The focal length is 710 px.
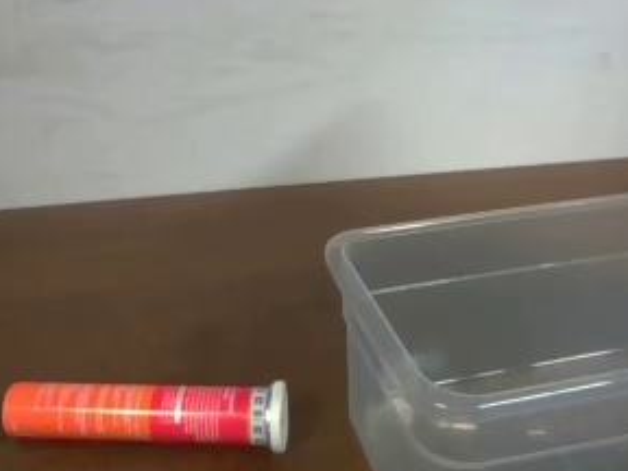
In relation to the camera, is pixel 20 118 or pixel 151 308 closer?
pixel 151 308

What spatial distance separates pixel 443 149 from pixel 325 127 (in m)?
0.116

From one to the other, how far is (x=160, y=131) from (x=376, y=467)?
378mm

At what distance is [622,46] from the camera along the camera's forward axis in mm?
663

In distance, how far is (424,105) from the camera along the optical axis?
64.6 cm

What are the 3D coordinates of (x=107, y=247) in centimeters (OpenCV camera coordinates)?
(-15.7, 1.0, 54.1)

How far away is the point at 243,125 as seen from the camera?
620 mm

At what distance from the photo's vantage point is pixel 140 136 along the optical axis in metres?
0.606

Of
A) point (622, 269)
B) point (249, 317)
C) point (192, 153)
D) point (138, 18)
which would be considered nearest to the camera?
point (622, 269)

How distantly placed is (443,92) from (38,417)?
17.72 inches

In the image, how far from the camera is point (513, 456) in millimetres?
250

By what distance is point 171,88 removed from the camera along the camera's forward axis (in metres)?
0.594

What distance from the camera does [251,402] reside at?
0.333 meters

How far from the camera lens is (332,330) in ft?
1.446

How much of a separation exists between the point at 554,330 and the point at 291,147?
32.2 cm

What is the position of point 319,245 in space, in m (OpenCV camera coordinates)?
(0.004, 0.008, 0.540)

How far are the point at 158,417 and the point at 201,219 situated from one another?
268mm

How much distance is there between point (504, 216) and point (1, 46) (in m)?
0.419

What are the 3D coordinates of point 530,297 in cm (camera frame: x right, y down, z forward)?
(11.3, 3.3, 37.0)

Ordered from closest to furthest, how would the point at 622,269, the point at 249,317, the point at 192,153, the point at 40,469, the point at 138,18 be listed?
the point at 40,469, the point at 622,269, the point at 249,317, the point at 138,18, the point at 192,153

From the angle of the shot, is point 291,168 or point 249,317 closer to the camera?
point 249,317

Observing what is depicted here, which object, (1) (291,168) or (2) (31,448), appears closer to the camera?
(2) (31,448)

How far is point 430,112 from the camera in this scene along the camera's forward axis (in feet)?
2.133
